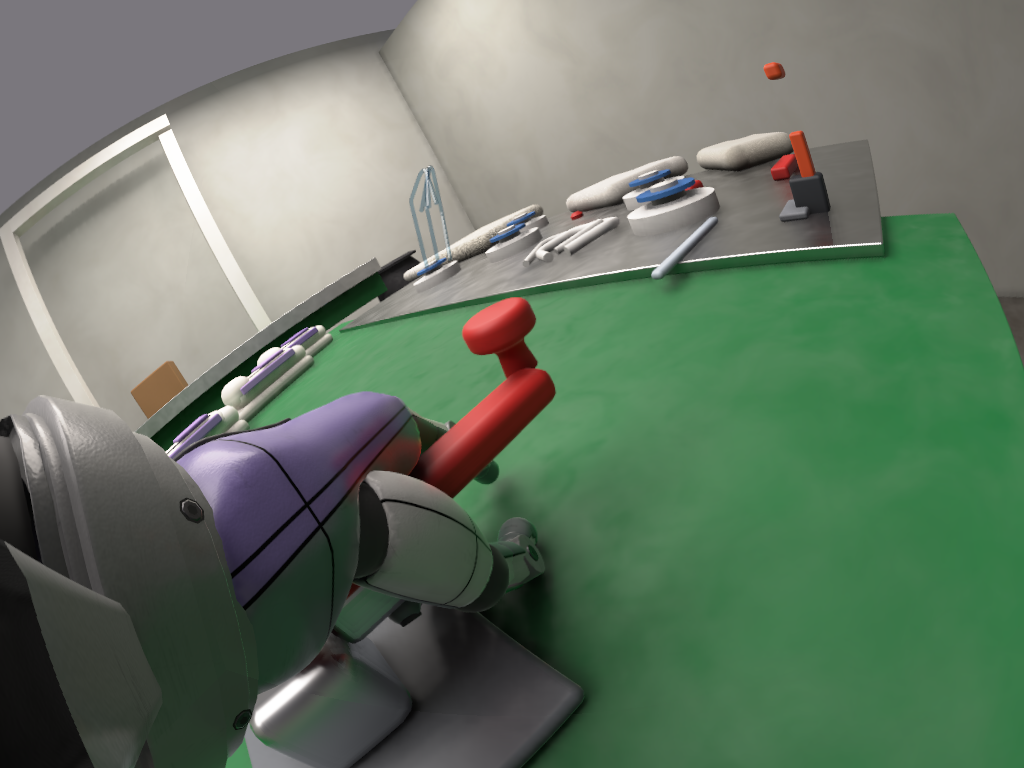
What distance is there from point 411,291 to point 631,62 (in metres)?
1.477

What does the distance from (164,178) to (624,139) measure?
8.350 ft

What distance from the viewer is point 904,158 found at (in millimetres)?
924

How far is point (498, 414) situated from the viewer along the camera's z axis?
0.139 metres

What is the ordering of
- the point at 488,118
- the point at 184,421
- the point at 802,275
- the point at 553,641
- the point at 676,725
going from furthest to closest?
the point at 488,118
the point at 184,421
the point at 802,275
the point at 553,641
the point at 676,725

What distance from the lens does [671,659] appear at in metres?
0.103

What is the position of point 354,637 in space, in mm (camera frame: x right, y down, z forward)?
(-51, 82, 113)

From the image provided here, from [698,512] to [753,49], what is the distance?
1.860 metres

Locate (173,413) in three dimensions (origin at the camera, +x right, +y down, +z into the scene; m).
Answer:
(-1.273, 0.111, 1.233)

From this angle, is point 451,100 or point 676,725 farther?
point 451,100

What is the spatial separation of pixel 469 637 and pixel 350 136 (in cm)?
298.7

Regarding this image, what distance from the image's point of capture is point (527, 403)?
145 mm

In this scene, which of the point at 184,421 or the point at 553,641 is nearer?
the point at 553,641

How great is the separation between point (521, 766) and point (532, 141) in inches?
99.80

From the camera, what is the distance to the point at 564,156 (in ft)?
6.788

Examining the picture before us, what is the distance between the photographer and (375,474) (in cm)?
9.0

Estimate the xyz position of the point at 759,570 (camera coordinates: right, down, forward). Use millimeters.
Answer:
(81, 61, 113)

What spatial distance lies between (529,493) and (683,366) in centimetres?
11.7

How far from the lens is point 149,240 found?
64.84 inches

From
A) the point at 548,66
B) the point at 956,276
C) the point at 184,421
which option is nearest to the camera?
the point at 956,276

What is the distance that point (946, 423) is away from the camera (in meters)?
0.104

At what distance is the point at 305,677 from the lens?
0.311 feet
